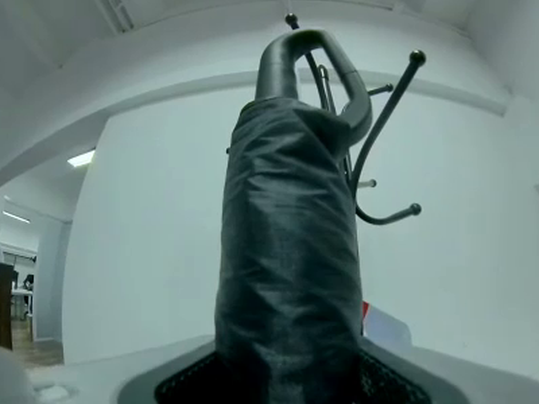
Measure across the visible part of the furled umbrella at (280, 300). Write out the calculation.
Physical span ≈ 6.5 cm
Edge pixels: (217, 298), (361, 304)
Span in the image = √((361 - 217)² + (304 - 298)²) = 144 px
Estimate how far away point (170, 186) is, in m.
0.71
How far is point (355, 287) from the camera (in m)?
0.09
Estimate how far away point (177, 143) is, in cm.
77.0
